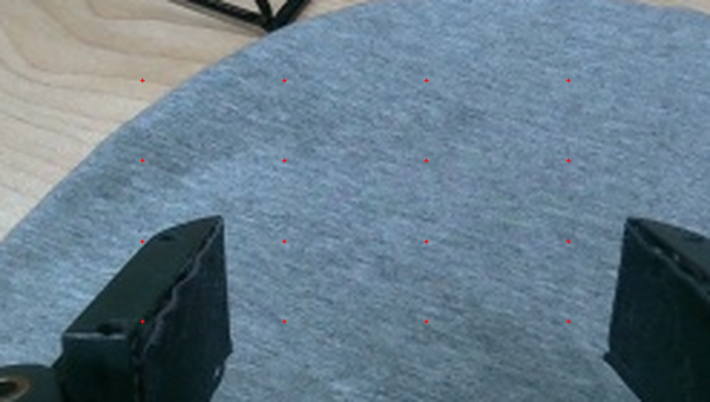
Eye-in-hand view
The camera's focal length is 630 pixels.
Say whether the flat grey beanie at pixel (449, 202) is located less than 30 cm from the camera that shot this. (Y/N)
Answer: Y
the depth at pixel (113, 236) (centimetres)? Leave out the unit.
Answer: 14.6
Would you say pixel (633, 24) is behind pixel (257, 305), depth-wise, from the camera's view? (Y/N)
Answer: Y
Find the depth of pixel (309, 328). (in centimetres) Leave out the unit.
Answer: 13.3
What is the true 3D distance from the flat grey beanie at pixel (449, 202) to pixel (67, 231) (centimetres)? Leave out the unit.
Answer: 8.9
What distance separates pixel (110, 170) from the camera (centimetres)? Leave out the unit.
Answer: 15.0
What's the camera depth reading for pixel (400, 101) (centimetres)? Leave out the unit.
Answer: 16.1
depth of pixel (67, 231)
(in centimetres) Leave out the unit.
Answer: 14.5
